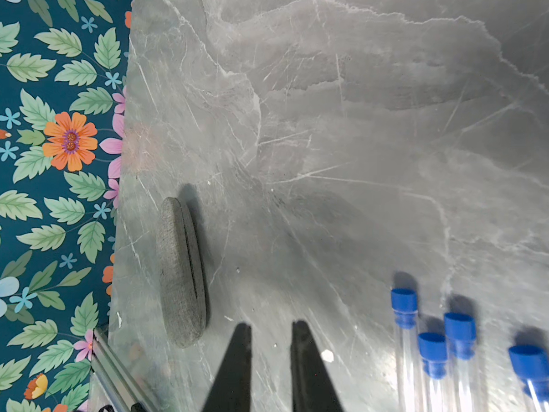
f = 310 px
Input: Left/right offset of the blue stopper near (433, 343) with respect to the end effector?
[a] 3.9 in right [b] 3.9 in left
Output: [a]
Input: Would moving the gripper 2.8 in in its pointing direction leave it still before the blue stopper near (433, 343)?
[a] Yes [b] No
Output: [b]
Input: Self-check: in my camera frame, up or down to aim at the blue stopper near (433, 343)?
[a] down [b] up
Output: [a]
